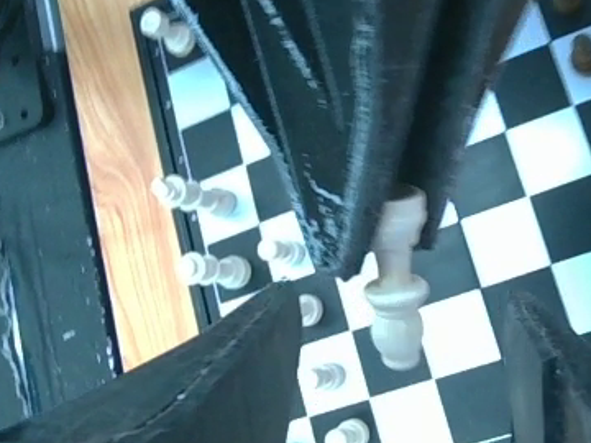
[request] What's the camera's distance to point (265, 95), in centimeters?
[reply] 15.3 centimeters
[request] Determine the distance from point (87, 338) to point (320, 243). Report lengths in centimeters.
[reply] 34.4 centimeters
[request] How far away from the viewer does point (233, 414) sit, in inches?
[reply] 4.1 inches
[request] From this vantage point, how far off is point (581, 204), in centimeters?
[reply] 32.1 centimeters
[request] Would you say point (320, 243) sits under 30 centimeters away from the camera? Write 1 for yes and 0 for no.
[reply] 1
